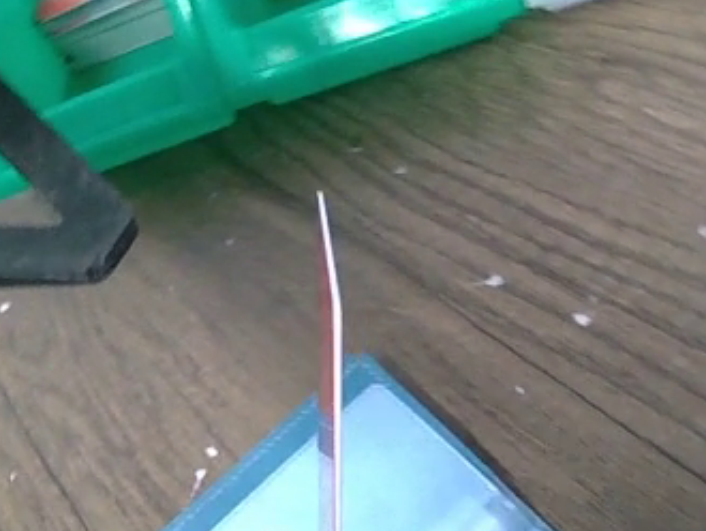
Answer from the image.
Q1. The spot at <60, 172>: less than 29 centimetres from camera? Reply YES or NO.
A1. YES

Q2. the depth at the spot at <657, 354> in centimeters? Digits only.
A2. 24.5

Q3. Using depth, how far is the spot at <369, 292> from the spot at <431, 302> in centimeters? Digits only.
A3. 2.4

Q4. As seen in the photo, which lies farther from the camera: the spot at <195, 208> or the spot at <369, 292>?
A4. spot at <195, 208>

Q5. Looking at this photo, what's the depth of the spot at <431, 302> in centimeters? Digits only.
A5. 28.3

Q6. Taking depth into account, what's the distance between the spot at <195, 208> and the spot at <593, 296> in centimeters? Digits only.
A6. 17.1

